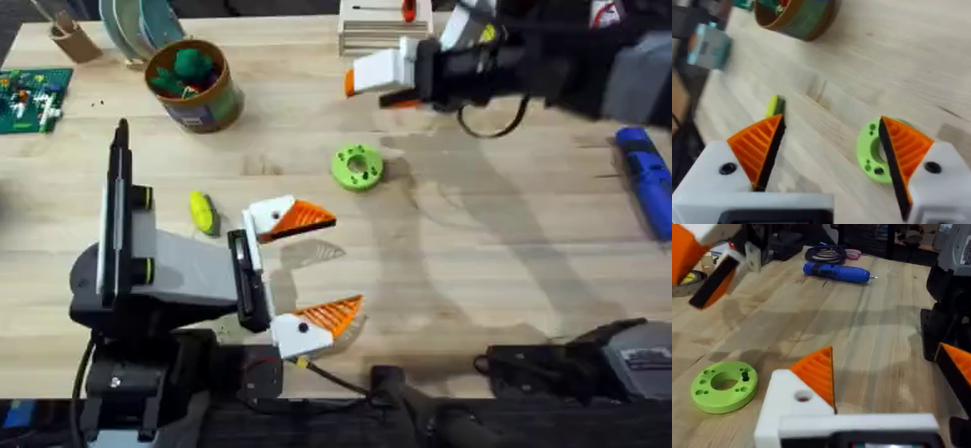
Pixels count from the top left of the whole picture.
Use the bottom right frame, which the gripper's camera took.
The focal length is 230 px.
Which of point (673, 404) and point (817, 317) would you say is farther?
point (817, 317)

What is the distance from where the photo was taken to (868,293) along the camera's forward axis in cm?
64.3

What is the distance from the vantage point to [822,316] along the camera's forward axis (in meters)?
0.53

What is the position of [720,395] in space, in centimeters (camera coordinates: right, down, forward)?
(-13.6, 8.0, 31.4)

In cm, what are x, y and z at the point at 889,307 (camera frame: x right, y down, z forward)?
(17.8, -7.4, 58.3)

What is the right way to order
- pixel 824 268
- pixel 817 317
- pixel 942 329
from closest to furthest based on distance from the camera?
1. pixel 942 329
2. pixel 817 317
3. pixel 824 268

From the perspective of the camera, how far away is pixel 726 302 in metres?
0.55

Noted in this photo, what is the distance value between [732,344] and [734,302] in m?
0.16

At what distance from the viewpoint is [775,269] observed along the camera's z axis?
744mm

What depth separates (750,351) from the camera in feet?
1.37

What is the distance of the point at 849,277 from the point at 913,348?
315 mm

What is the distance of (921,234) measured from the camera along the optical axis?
161.6 cm

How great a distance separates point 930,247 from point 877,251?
394mm

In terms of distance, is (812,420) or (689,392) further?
(689,392)

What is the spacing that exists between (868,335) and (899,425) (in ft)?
1.30

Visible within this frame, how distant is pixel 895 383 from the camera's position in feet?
1.22

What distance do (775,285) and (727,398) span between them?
0.41 m

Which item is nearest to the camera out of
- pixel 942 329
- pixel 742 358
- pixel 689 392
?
pixel 689 392

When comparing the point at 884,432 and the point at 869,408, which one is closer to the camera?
the point at 884,432

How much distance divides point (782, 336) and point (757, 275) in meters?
0.32

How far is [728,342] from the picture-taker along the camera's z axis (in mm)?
434

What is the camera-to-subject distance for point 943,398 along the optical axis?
35.2 centimetres

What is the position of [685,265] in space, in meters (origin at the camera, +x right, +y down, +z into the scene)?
(-0.136, -0.070, 0.237)
